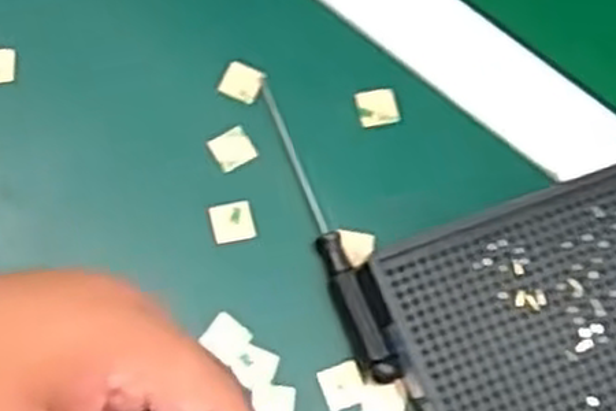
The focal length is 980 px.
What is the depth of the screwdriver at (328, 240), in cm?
39.0
